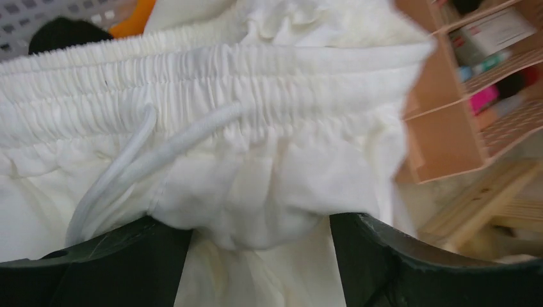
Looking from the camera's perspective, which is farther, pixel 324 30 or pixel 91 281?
pixel 324 30

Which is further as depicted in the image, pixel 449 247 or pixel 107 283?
pixel 449 247

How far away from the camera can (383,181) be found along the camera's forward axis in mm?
117

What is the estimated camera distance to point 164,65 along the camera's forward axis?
0.361 feet

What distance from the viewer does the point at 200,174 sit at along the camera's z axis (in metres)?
0.11

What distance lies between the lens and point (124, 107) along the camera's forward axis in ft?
0.36

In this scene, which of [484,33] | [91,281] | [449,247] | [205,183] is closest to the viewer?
[91,281]

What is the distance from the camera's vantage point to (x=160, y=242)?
4.04 inches

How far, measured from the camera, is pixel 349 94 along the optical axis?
11.1 cm

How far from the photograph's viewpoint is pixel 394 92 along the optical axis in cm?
11.6

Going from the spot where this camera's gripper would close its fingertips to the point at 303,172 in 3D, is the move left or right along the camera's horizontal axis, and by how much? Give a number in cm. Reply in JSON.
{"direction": "right", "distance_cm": 1.9}

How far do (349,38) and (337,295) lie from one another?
0.388 ft

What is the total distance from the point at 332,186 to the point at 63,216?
0.378ft

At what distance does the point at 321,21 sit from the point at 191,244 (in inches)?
4.59

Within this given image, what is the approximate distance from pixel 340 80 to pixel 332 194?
0.04 metres

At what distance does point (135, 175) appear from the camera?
101 millimetres

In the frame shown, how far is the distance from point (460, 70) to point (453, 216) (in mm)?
212

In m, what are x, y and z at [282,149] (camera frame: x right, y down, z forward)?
(0.003, -0.003, 0.111)

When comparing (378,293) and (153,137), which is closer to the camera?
(378,293)

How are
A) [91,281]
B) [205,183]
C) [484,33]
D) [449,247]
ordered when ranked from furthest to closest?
[484,33]
[449,247]
[205,183]
[91,281]

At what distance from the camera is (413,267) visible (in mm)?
61

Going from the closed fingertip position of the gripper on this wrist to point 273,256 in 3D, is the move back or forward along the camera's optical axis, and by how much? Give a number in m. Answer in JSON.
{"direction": "back", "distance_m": 0.021}

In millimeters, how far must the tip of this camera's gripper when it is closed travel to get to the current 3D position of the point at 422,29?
287

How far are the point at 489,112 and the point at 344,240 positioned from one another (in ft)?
1.44

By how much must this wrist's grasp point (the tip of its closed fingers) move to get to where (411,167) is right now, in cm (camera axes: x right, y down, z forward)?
(17.6, -1.0, 19.1)

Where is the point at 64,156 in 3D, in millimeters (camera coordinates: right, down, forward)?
(-88, 0, 113)

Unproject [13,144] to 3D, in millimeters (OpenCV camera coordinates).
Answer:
(-107, -5, 111)
